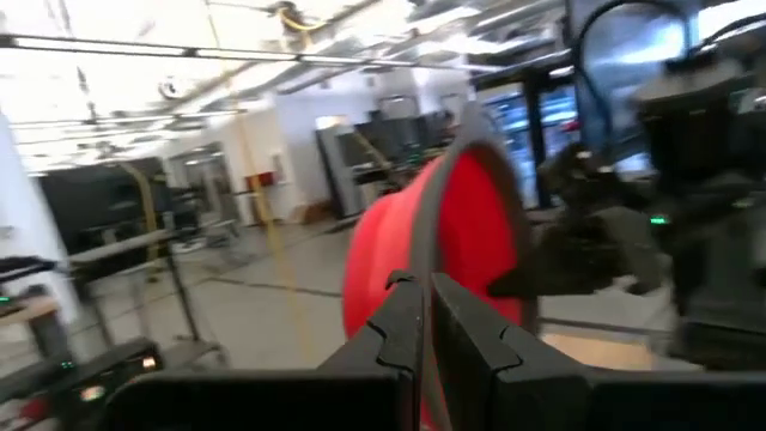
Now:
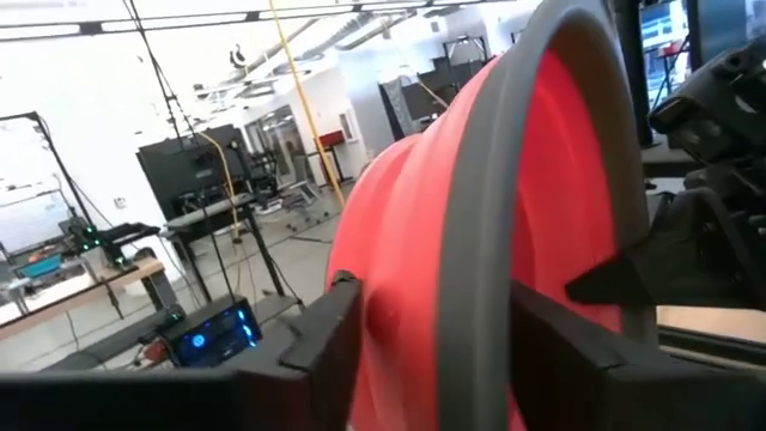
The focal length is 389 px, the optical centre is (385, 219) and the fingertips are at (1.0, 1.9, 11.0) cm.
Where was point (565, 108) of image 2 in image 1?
[474, 182]
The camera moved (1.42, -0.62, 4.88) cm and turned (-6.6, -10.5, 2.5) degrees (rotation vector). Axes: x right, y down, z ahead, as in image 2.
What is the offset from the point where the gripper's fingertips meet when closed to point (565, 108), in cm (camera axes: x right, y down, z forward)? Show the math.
In image 1: (474, 182)
Lens distortion: small, but the point shifts too little to triangulate reliably
Depth by eye ≈ 19.3 cm
Right of the camera = (x - centre x) · depth / focal length = (565 - 385) · 19.3 / 389 = 8.9 cm
Down from the camera = (y - centre y) · depth / focal length = (108 - 219) · 19.3 / 389 = -5.5 cm
From the fingertips = (right, down, depth) - fingertips = (8.9, -5.5, 19.3) - (1.0, 1.9, 11.0) = (7.9, -7.4, 8.3) cm
Between the fingers? no
